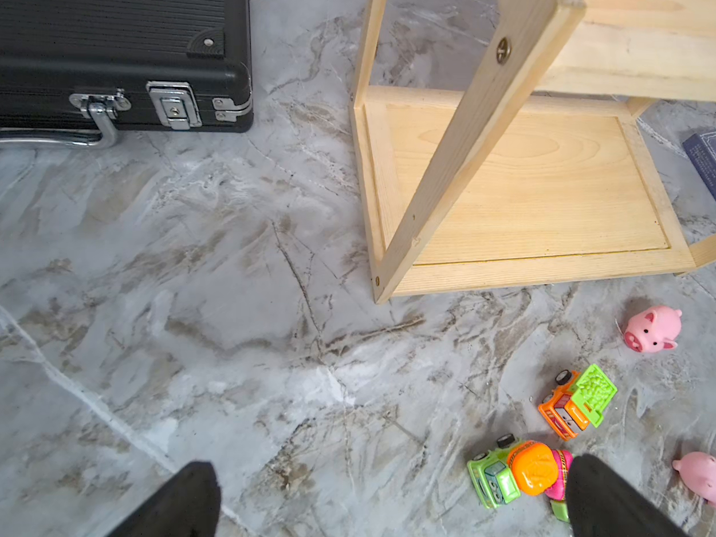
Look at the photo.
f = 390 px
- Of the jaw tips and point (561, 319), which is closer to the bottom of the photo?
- The jaw tips are nearer the bottom of the photo than point (561, 319).
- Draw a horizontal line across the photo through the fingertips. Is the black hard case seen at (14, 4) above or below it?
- In the photo, the black hard case seen at (14, 4) is above the fingertips.
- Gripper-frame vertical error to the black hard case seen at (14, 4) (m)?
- It's 0.113 metres up.
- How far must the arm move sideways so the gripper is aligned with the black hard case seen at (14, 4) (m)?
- It's 0.242 metres to the left.
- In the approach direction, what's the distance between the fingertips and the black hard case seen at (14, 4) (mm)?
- Estimated 229 millimetres.
